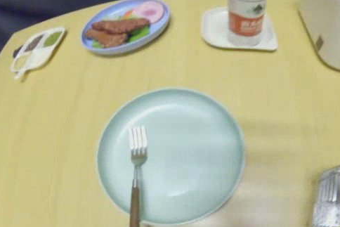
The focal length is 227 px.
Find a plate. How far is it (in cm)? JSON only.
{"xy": [194, 160], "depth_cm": 30.6}
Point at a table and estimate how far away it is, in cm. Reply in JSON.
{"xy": [33, 169], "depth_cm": 35.8}
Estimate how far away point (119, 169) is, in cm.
31.7
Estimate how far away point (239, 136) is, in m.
0.285
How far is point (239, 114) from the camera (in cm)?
32.2
